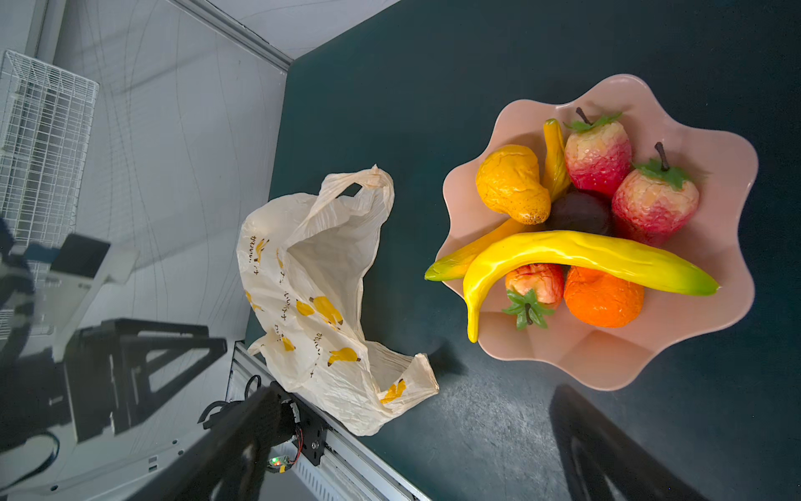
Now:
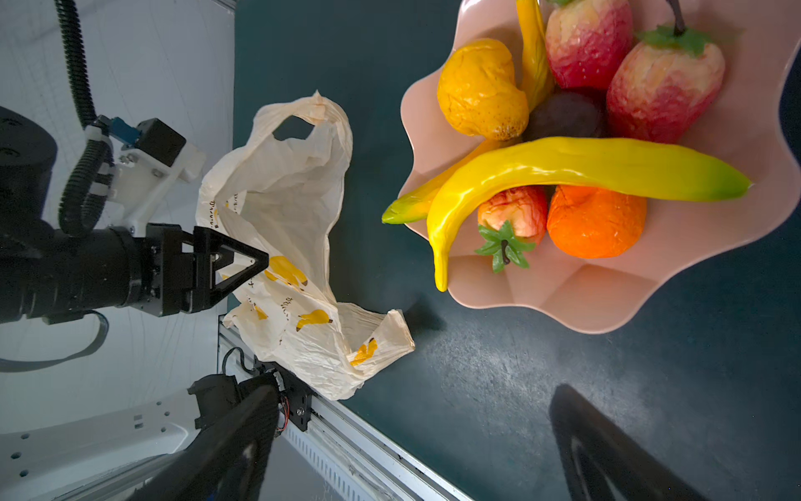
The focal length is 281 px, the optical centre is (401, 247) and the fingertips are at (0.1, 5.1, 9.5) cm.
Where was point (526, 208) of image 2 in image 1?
[547, 280]
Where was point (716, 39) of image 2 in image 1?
[691, 178]
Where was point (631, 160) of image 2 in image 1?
[632, 258]
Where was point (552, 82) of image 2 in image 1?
[568, 181]
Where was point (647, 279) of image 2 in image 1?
[645, 349]
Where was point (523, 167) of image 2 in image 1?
[548, 250]
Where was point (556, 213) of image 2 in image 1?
[571, 287]
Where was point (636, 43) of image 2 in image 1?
[634, 169]
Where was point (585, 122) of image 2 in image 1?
[596, 219]
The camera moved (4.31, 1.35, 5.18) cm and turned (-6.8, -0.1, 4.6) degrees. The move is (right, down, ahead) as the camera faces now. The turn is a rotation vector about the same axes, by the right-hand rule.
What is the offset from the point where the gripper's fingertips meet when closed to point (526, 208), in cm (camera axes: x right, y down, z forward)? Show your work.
Same point in image 1: (547, 280)
Lens distortion: small, but non-square pixels can throw off triangulation
Depth: about 21.0 cm
Right of the camera: about 9.3 cm
Down from the camera: about -2.7 cm
Offset = (right, down, depth) - fingertips = (9.3, -2.7, 21.0) - (0.1, 5.1, 9.5) = (9.2, -7.8, 11.5) cm
Between the fingers? no
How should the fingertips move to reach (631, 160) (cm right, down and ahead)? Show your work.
Same point in image 1: (632, 258)
Lens distortion: small, but non-square pixels can throw off triangulation
Depth: about 15.2 cm
Right of the camera: about 12.5 cm
Down from the camera: about -4.4 cm
Offset = (right, down, depth) - fingertips = (12.5, -4.4, 15.2) - (0.1, 5.1, 9.5) = (12.4, -9.5, 5.7) cm
Between the fingers? no
